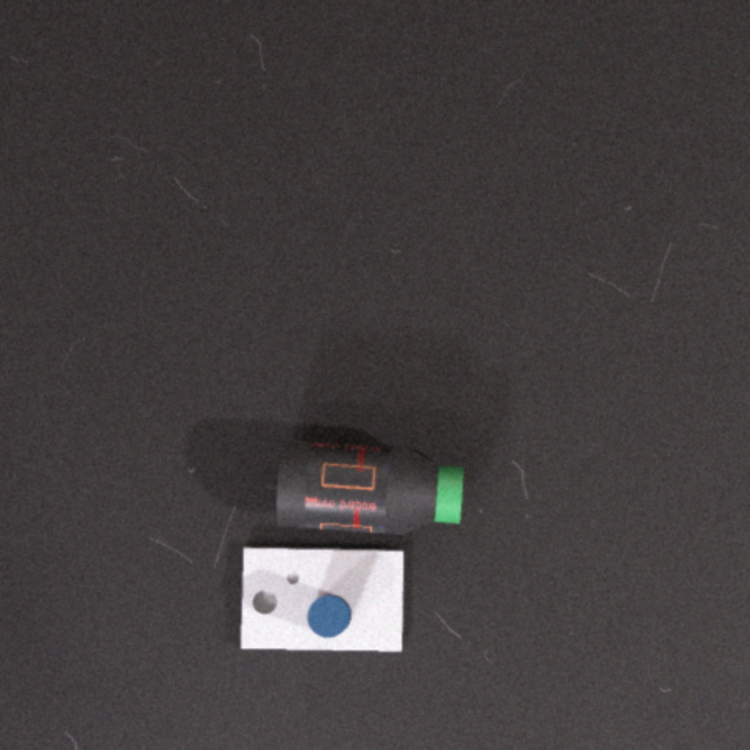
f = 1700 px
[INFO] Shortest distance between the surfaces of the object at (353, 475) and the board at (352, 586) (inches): 0.5
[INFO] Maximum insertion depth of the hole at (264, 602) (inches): 0.3
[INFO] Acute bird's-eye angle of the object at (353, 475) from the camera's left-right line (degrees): 4
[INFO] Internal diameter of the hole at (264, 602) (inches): 0.5
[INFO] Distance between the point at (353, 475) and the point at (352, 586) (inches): 2.7
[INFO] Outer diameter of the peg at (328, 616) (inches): 0.9
